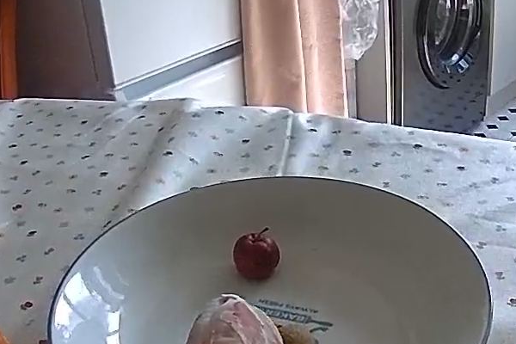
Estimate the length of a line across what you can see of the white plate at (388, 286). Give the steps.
Physical span: about 21.1 cm
Edges: (63, 279), (490, 304)
Span in pixels = sqrt((490 - 63)^2 + (304 - 279)^2) = 428 px
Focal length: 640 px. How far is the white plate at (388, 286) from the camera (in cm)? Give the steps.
Depth = focal length * physical span / span in pixels = 640 * 21.1 / 428 = 31.6 cm
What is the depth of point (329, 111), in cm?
148.0
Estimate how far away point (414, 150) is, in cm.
49.4
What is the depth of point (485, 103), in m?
2.152
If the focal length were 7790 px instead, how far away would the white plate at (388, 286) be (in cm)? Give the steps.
Depth = focal length * physical span / span in pixels = 7790 * 21.1 / 428 = 384.0 cm
